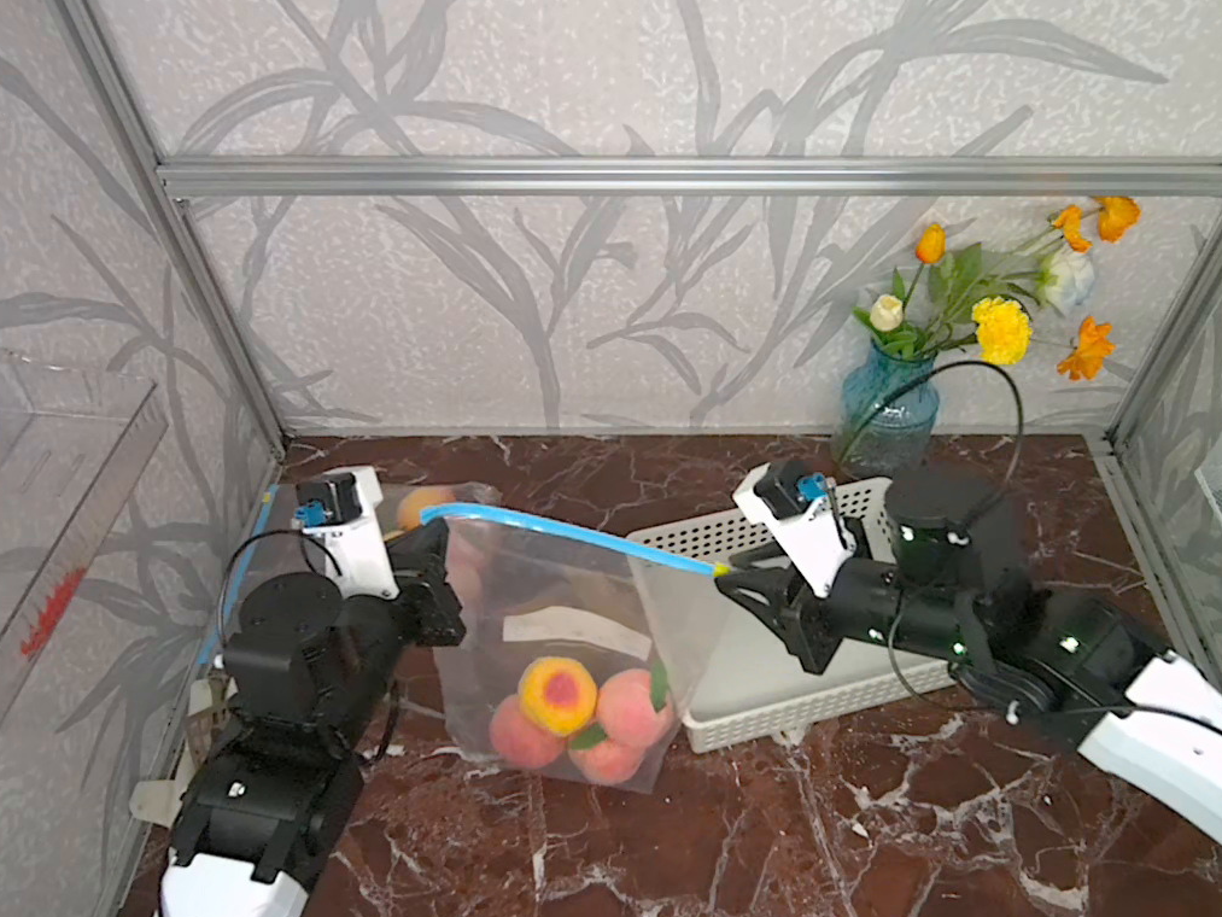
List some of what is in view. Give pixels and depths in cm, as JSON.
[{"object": "orange yellow artificial flowers", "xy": [984, 304], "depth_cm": 94.6}]
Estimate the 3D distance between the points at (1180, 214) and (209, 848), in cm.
113.5
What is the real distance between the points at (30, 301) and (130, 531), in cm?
26.1
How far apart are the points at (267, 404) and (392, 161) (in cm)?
41.3
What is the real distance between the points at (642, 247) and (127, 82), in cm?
54.9
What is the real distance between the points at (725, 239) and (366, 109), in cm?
41.5
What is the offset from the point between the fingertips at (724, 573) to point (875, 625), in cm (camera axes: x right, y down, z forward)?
9.1, 2.7, -10.4
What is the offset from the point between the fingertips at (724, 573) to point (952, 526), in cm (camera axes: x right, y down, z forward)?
11.5, -3.9, -18.4
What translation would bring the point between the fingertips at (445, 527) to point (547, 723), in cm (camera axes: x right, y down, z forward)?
6.6, 18.4, 11.7
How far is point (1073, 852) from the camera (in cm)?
87.6
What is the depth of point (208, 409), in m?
1.112
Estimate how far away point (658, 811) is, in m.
0.895
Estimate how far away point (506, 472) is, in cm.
120.0
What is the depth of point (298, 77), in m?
0.901
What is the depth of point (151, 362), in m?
0.996
